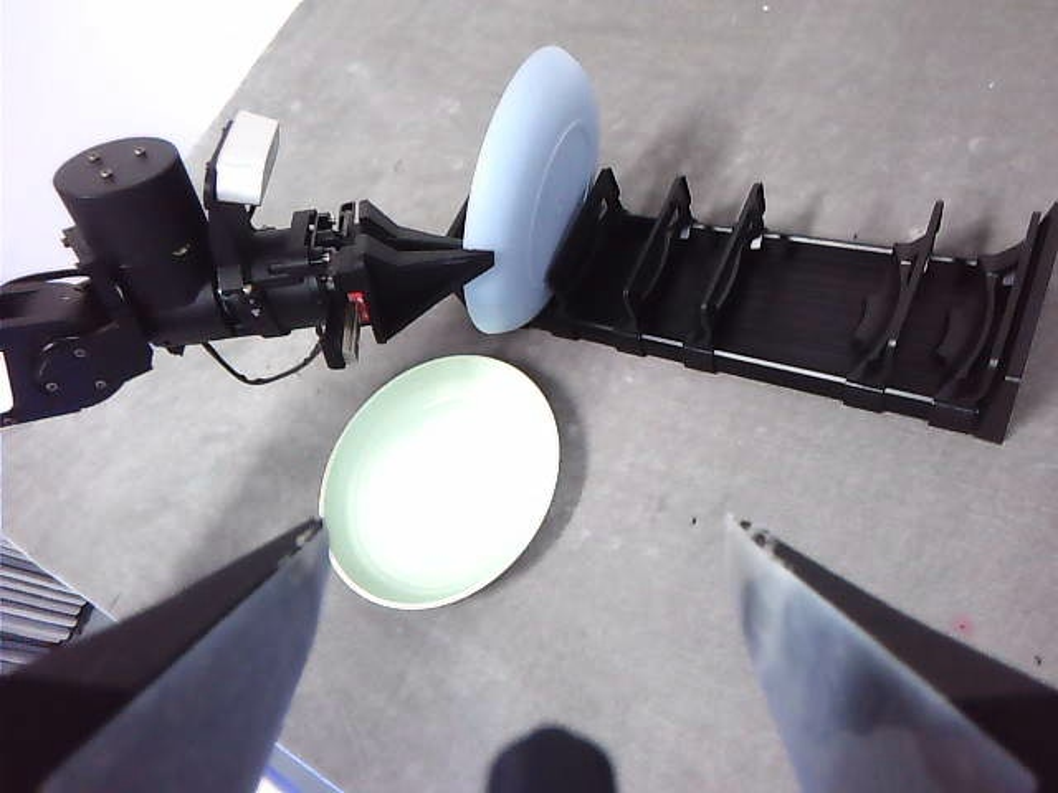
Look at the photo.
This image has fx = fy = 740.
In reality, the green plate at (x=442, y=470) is 197 mm wide.
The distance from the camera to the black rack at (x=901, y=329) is 443 mm.
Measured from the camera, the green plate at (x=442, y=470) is 580 mm away.
